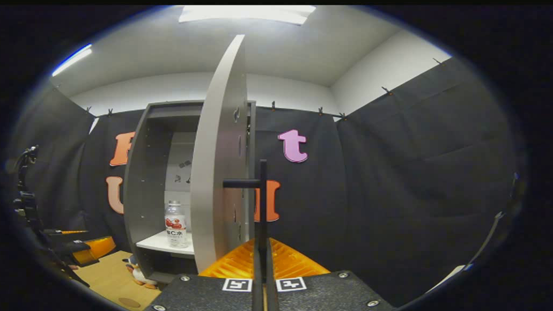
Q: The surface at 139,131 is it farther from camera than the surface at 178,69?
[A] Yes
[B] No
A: [B] No
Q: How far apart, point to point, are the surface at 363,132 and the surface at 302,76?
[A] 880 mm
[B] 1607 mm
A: [B] 1607 mm
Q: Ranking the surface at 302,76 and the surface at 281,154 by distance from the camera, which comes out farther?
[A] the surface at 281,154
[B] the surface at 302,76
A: [B] the surface at 302,76
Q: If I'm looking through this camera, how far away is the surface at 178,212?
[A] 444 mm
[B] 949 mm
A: [A] 444 mm
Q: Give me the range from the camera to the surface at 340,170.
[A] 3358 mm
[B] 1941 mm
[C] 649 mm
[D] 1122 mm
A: [D] 1122 mm
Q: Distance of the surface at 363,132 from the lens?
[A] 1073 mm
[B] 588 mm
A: [A] 1073 mm
